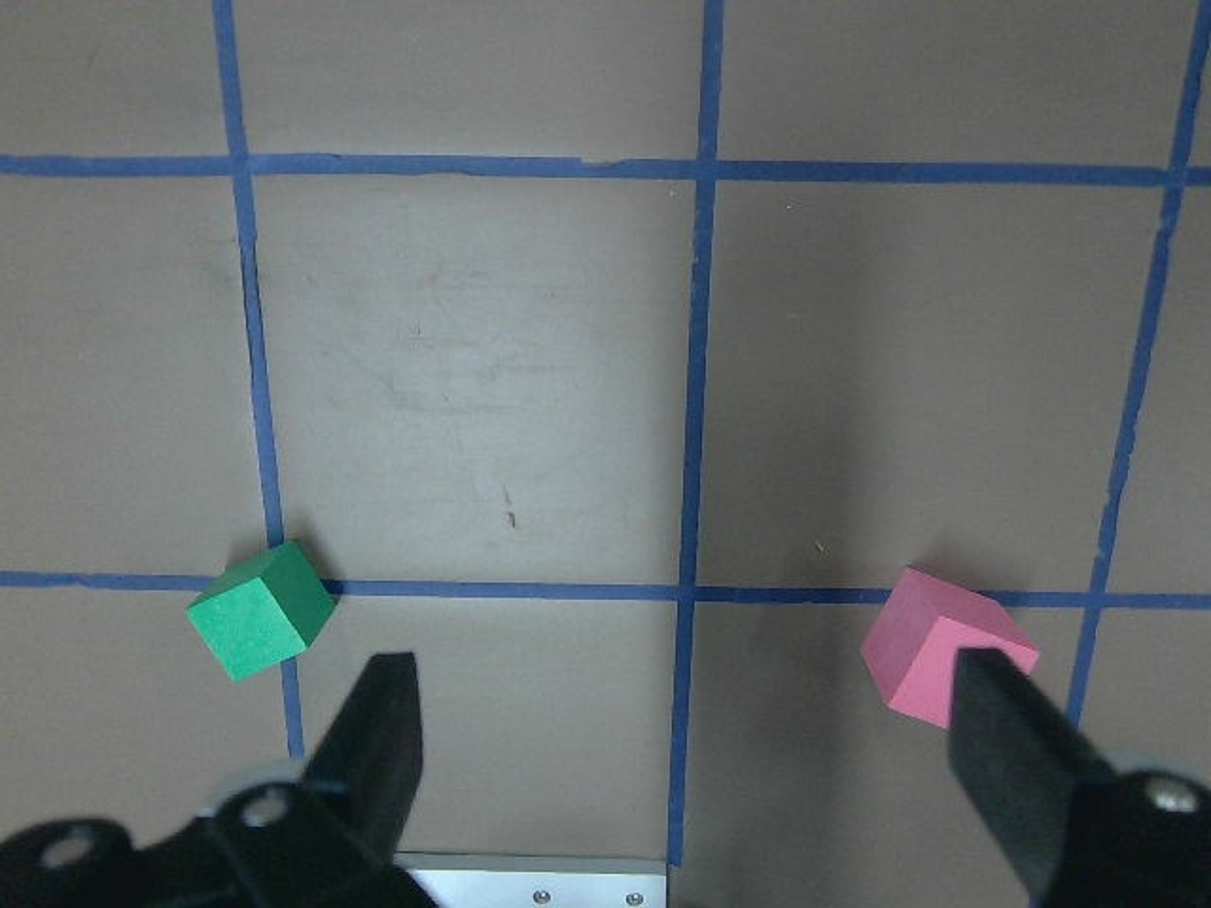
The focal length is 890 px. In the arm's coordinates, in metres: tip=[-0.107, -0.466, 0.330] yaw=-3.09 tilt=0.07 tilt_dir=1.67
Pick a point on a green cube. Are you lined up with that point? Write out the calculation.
Green cube: pixel (262, 613)
Where the gripper would land: (653, 357)
Offset right in the image ≈ -0.209 m
Offset up in the image ≈ -0.122 m
Image right, in the arm's axes = (cos(yaw), sin(yaw)) = (cos(-3.09), sin(-3.09)) = (-0.999, -0.052)
Image up, in the arm's axes = (-sin(yaw), cos(yaw)) = (0.052, -0.999)
Move = offset right · image right + offset up · image up = -0.209 · (-0.999, -0.052) + (-0.122) · (0.052, -0.999) = (0.202, 0.133) m
New position = tip + move = (-0.107, -0.466) + (0.202, 0.133) = (0.095, -0.333) m
Length of the move = √(0.202² + 0.133²) = 0.242 m
Lined up (within 0.02 m)? 0.242 ≥ 0.02, so no
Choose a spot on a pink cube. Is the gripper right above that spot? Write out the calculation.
Pink cube: pixel (931, 615)
Where the gripper would land: (653, 357)
Offset right in the image ≈ 0.144 m
Offset up in the image ≈ -0.132 m
Image right, in the arm's axes = (cos(yaw), sin(yaw)) = (cos(-3.09), sin(-3.09)) = (-0.999, -0.052)
Image up, in the arm's axes = (-sin(yaw), cos(yaw)) = (0.052, -0.999)
Move = offset right · image right + offset up · image up = 0.144 · (-0.999, -0.052) + (-0.132) · (0.052, -0.999) = (-0.151, 0.124) m
New position = tip + move = (-0.107, -0.466) + (-0.151, 0.124) = (-0.258, -0.342) m
Length of the move = √((-0.151)² + 0.124²) = 0.195 m
Lined up (within 0.02 m)? 0.195 ≥ 0.02, so no
